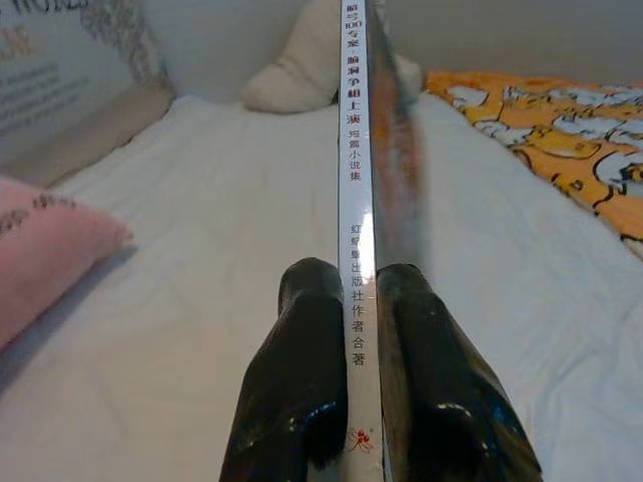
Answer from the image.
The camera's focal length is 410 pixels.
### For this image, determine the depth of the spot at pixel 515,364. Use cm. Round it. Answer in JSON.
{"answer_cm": 33}

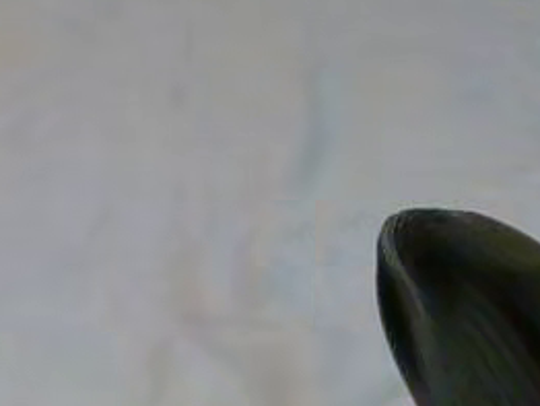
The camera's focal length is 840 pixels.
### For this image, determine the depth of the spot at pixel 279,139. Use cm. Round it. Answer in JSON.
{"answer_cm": 55}

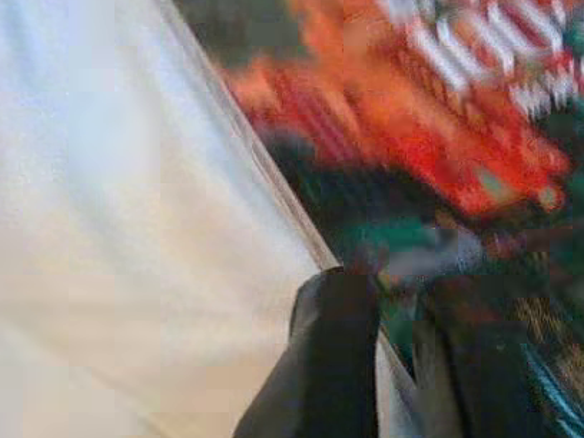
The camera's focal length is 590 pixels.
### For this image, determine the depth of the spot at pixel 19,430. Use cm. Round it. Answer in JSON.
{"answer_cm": 11}

